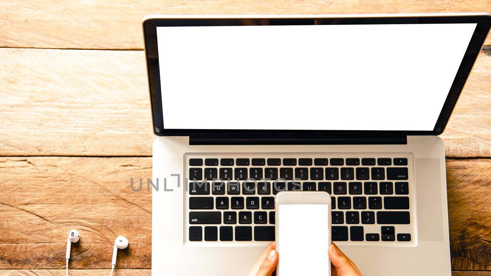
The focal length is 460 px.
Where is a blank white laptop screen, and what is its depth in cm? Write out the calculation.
Pixel: (309, 76)
Edge pixels: (161, 81), (457, 69)
Span in pixels = √((457 - 161)² + (81 - 69)²) = 296 px
Physical span ≈ 32.1 cm
Depth = focal length · physical span / span in pixels = 460 · 32.1 / 296 = 49.9 cm
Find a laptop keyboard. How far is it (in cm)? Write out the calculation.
Pixel: (260, 179)
Edge pixels: (187, 195), (411, 195)
Span in pixels = 411 - 187 = 224 px
Physical span ≈ 27.3 cm
Depth = focal length · physical span / span in pixels = 460 · 27.3 / 224 = 56.1 cm
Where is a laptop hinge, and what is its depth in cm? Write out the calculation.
Pixel: (295, 140)
Edge pixels: (189, 140), (406, 140)
Span in pixels = 406 - 189 = 217 px
Physical span ≈ 26.7 cm
Depth = focal length · physical span / span in pixels = 460 · 26.7 / 217 = 56.6 cm
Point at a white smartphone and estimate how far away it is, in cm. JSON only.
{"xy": [303, 248], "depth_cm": 53.7}
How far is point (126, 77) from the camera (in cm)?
62.2
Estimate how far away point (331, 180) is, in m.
0.563
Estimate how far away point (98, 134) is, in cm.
61.4
